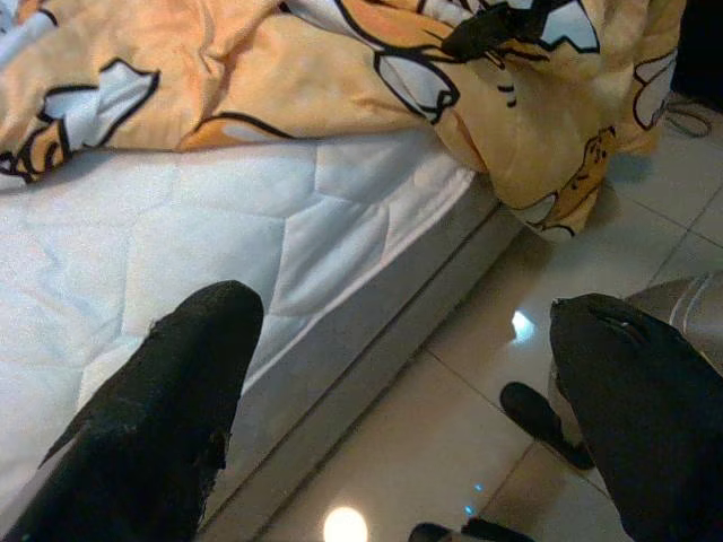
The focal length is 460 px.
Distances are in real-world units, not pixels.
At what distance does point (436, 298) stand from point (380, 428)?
0.932ft

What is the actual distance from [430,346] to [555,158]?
46.7cm

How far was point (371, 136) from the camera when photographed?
1.297 ft

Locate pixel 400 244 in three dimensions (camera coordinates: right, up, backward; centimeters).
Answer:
(3.6, 2.8, -46.6)

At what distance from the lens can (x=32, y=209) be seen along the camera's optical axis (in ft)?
1.20

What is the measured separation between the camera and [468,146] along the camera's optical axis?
1.436ft

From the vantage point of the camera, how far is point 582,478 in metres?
0.76

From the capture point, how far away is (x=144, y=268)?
35.2 centimetres

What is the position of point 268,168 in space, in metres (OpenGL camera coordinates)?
(-0.078, 0.085, -0.375)

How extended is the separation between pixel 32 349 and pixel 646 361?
38.6 cm

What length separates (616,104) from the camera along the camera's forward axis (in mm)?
529

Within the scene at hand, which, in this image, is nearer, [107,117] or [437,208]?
[107,117]

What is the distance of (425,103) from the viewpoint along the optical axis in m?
0.39

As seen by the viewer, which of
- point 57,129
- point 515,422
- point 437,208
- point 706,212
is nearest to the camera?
point 57,129

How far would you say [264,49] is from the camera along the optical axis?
360mm

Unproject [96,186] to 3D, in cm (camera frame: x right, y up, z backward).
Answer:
(-21.5, 6.9, -36.9)

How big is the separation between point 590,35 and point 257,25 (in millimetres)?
286

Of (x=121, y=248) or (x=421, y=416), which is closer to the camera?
(x=121, y=248)

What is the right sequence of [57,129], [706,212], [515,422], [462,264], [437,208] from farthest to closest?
[706,212], [515,422], [462,264], [437,208], [57,129]

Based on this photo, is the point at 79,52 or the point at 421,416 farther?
the point at 421,416

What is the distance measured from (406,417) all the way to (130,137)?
65.6 centimetres

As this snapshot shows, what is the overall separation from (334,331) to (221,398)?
410 millimetres

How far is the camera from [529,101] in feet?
1.41
